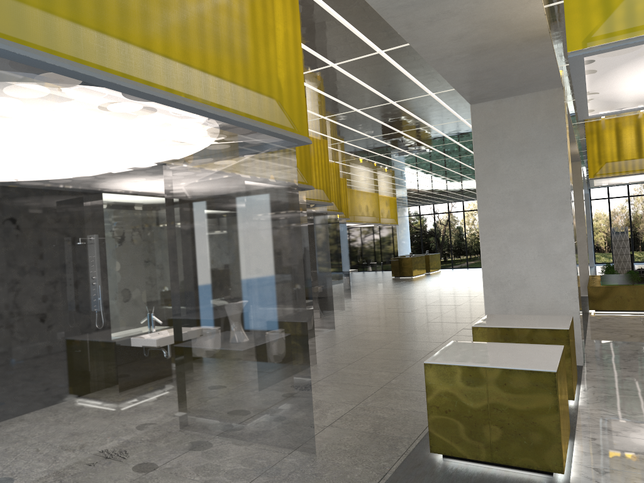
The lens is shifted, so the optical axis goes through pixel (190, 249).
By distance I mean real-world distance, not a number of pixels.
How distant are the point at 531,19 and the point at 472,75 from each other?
231cm

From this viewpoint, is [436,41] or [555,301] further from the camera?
[555,301]

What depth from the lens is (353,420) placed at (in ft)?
25.8

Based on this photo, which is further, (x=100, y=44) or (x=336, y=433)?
(x=336, y=433)

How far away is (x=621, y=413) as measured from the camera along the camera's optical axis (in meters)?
7.45

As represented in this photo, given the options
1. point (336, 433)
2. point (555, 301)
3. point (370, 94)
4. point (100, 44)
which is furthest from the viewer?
point (370, 94)

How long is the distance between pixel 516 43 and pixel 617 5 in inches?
139

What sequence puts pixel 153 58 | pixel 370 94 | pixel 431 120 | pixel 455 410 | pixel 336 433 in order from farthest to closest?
pixel 431 120, pixel 370 94, pixel 336 433, pixel 455 410, pixel 153 58

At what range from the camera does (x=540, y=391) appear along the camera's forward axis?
5556mm

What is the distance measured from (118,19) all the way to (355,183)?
87.4 feet

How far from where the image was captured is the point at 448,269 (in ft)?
155

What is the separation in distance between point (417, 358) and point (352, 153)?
9.64 m

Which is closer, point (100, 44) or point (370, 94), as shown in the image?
point (100, 44)

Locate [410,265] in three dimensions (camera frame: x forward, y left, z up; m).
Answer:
(39.30, -16.06, -1.17)

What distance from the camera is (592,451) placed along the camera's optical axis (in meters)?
6.23

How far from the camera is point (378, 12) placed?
21.4 feet

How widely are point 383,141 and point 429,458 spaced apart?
13.4 m

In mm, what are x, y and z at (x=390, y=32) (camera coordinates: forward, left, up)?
(8518, -3165, 3448)

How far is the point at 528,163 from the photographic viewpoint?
1070 cm

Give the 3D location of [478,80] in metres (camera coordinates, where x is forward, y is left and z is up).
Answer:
(9.60, -5.15, 3.02)

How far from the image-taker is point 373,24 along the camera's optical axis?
816 centimetres

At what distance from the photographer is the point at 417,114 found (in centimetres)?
1406

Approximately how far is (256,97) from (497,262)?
7974 millimetres
